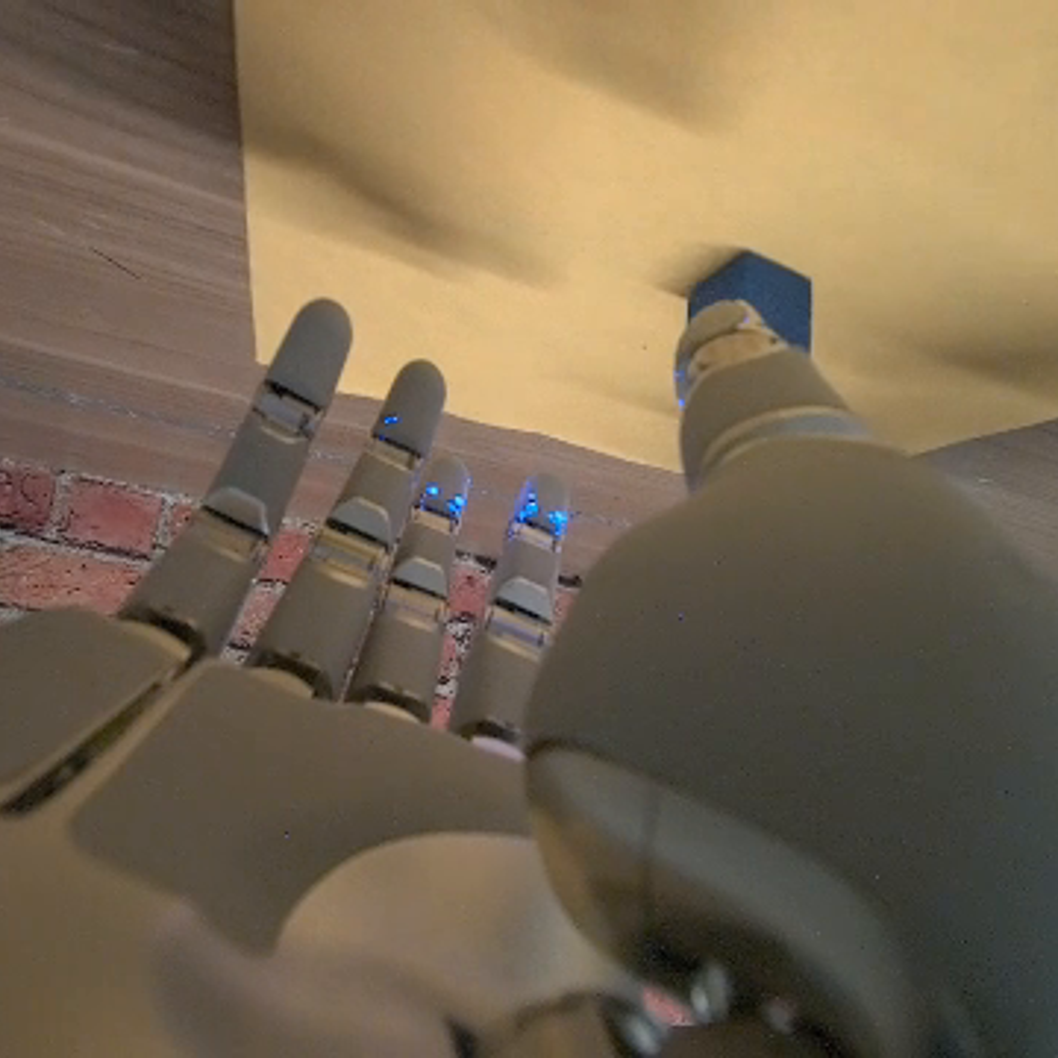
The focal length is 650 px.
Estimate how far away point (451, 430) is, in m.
0.373
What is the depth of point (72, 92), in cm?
17.0
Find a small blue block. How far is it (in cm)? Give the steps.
Location: (756, 280)
Edge pixels: (703, 279), (811, 309)
Span in the image = √((811 - 703)² + (309 - 279)²) = 112 px
Physical span ≈ 3.2 cm
Distance = focal length · physical span / span in the image = 650 · 3.2 / 112 = 18.6 cm
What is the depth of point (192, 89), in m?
0.163
